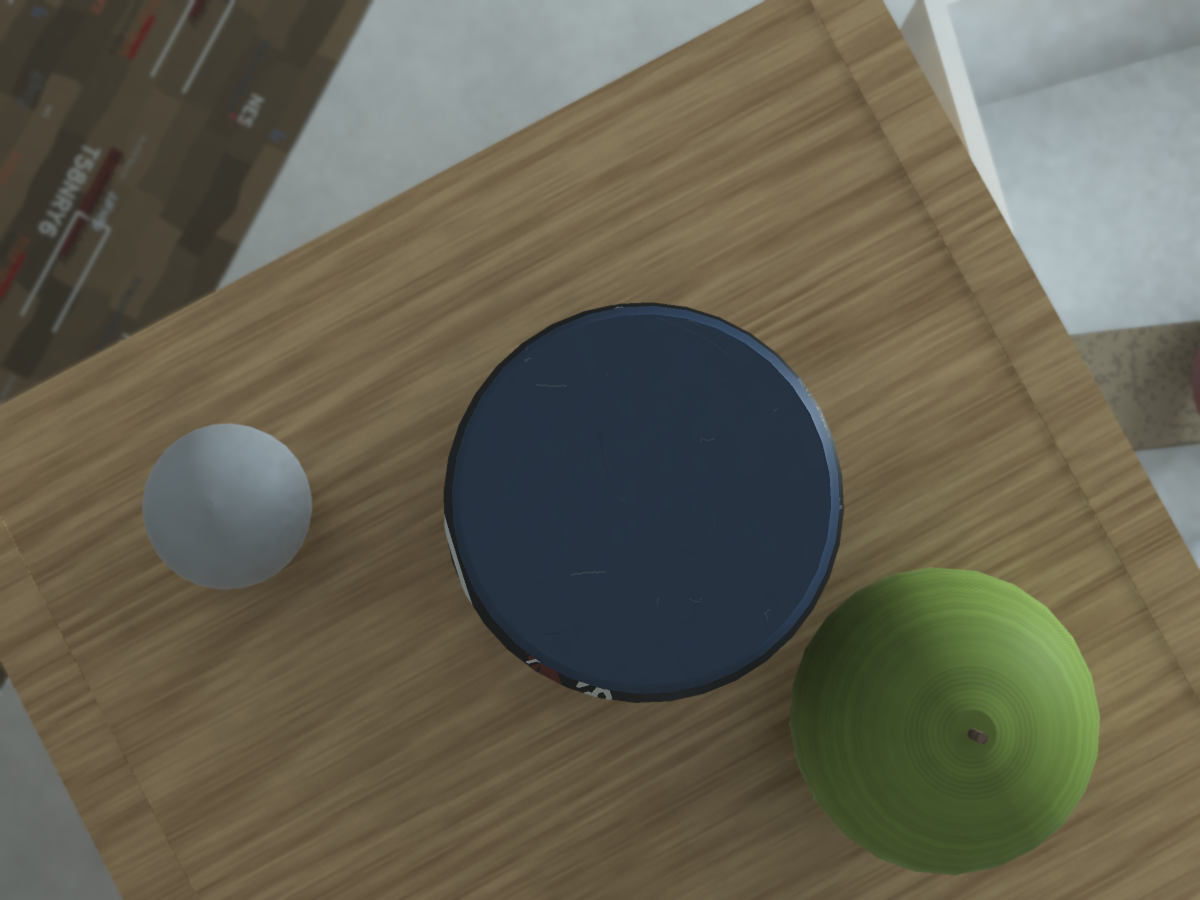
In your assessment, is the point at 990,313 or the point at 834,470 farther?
the point at 990,313

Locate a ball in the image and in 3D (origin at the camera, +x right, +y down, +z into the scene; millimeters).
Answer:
(227,506), at (-92, 14, 418)

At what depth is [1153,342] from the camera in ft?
2.688

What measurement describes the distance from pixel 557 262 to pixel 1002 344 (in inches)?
4.86

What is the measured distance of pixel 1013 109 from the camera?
2.879 feet

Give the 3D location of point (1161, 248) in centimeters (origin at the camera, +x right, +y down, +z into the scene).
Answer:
(28.9, -10.4, 87.3)

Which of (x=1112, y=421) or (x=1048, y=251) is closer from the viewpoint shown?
(x=1112, y=421)

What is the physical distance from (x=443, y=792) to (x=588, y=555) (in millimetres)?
138

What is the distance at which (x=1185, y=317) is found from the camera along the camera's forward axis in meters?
0.871

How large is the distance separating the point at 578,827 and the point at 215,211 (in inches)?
52.11

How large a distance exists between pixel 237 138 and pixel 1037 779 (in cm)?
142.5

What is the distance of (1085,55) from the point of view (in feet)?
2.709

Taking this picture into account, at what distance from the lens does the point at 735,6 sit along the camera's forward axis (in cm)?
88.4

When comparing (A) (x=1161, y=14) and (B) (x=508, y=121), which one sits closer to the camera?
(A) (x=1161, y=14)

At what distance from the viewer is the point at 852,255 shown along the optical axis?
465 mm

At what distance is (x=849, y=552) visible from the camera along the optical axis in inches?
18.10

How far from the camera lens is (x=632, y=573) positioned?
1.129 ft

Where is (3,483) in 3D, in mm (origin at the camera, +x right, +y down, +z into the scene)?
(-162, 9, 461)
